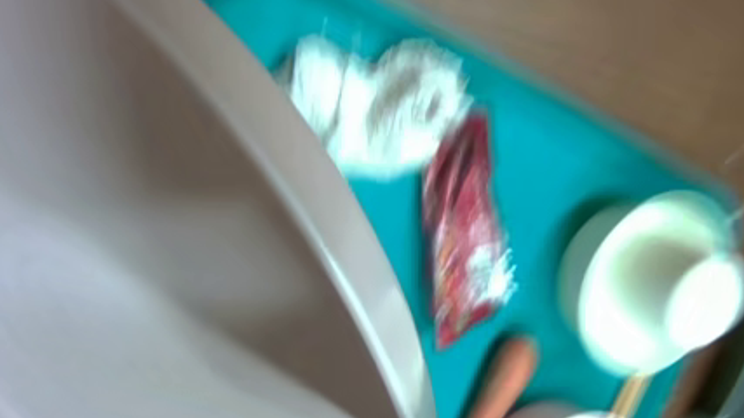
the red snack wrapper estimated length = 12 cm
the teal tray camera distance = 37 cm
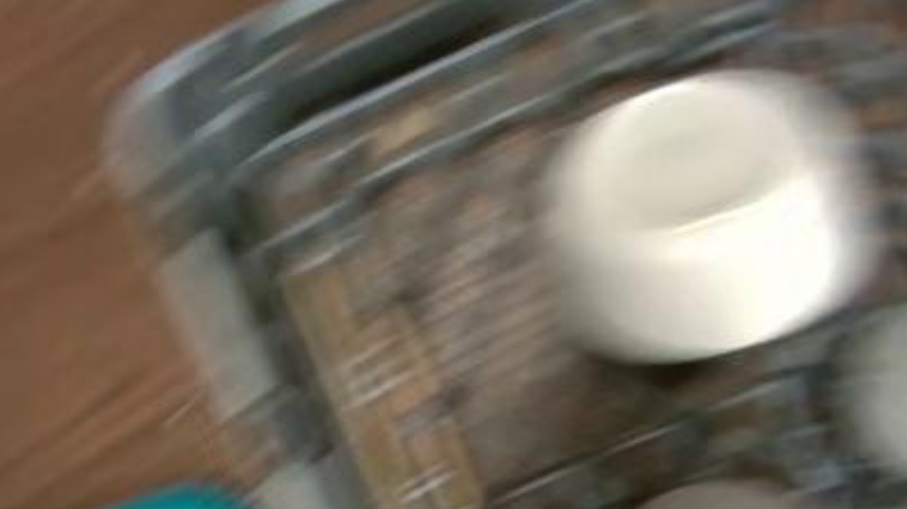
the white cup at (x=713, y=241) camera distance = 25 cm
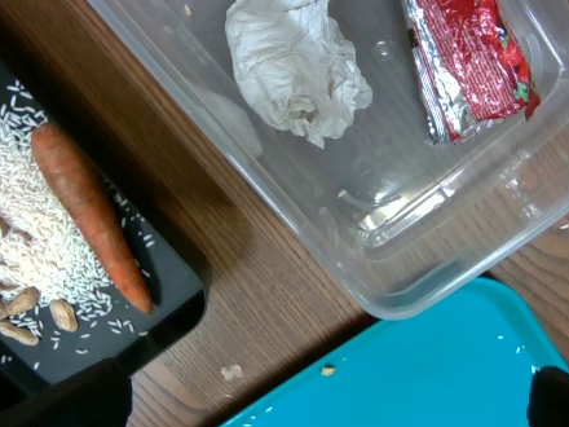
the carrot camera distance = 23 cm
